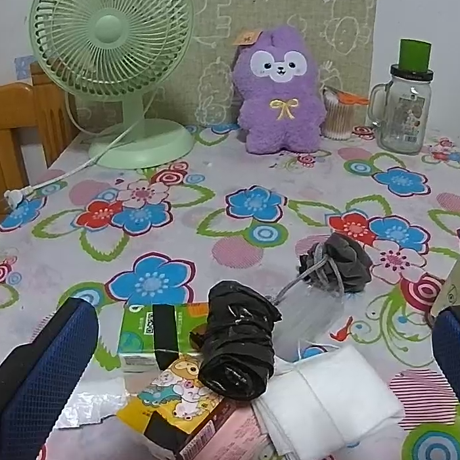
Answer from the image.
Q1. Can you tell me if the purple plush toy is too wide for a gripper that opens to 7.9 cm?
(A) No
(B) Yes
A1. B

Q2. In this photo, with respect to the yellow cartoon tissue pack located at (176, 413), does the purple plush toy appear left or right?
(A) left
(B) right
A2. B

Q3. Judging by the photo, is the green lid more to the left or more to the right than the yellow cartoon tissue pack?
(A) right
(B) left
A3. A

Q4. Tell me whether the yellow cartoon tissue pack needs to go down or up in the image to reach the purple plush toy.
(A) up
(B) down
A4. A

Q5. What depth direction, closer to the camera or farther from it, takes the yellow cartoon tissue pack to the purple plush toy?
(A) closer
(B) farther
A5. B

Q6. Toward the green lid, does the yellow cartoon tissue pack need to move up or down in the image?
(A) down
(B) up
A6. B

